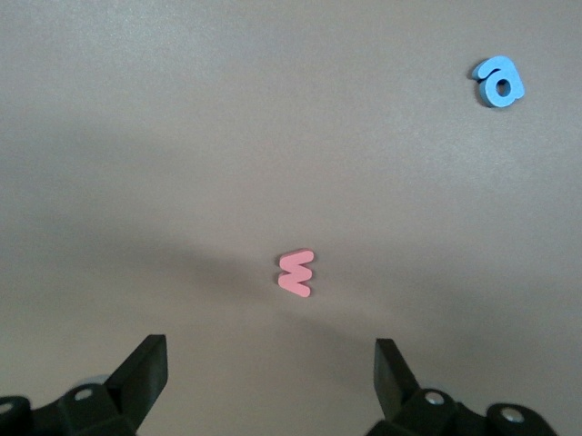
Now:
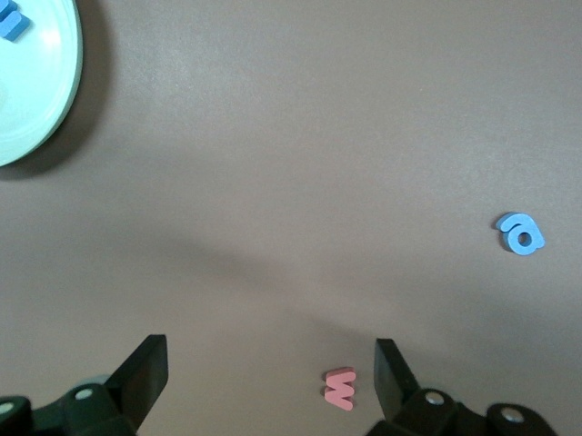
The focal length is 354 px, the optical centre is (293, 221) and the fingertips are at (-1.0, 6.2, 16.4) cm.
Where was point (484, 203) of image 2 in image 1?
[458, 47]
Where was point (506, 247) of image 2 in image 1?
[483, 100]
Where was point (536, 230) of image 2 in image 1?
[515, 75]
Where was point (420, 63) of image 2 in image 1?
out of view
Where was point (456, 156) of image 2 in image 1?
out of view
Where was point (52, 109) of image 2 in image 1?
out of view
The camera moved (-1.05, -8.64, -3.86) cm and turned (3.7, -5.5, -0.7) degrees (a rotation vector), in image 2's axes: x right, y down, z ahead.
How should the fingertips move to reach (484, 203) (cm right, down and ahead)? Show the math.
In image 1: (458, 47)
Lens distortion: small
With the camera's turn undone = (458, 47) rotated by (-3.7, 5.5, 0.7) degrees = (498, 69)
Parallax in y = 69 - 203 = -134 px
Pixels from centre = 69 - 221 = -152 px
Depth = (focal length * move down - pixels from centre * move ahead) / parallax = (354 * (-8.64) - (-152) * (-3.86)) / (-134) = (-3058.56 - 586.72) / (-134) = -3645.28 / (-134) = 27.2 cm
Right of the camera ≈ 14.8 cm
Down from the camera ≈ -1.5 cm
Offset = (right, down, depth) - fingertips = (14.8, -1.5, 27.2) - (-1.0, 6.2, 16.4) = (15.8, -7.7, 10.8) cm
Is that point where the fingertips would close? no
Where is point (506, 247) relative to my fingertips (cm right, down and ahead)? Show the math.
In image 1: (483, 100)
Lens distortion: small
With the camera's turn undone = (483, 100) rotated by (-3.7, 5.5, 0.7) degrees = (526, 121)
Parallax in y = 121 - 247 = -126 px
Pixels from centre = 121 - 221 = -100 px
Depth = (focal length * move down - pixels from centre * move ahead) / parallax = (354 * (-8.64) - (-100) * (-3.86)) / (-126) = (-3058.56 - 386) / (-126) = -3444.56 / (-126) = 27.3 cm
Right of the camera = (x - centre x) * depth / focal length = (506 - 293) * 27.3 / 354 = 16.4 cm
Down from the camera = (y - centre y) * depth / focal length = (247 - 221) * 27.3 / 354 = 2.0 cm
Offset = (right, down, depth) - fingertips = (16.4, 2.0, 27.3) - (-1.0, 6.2, 16.4) = (17.4, -4.2, 10.9) cm
Is that point where the fingertips would close? no
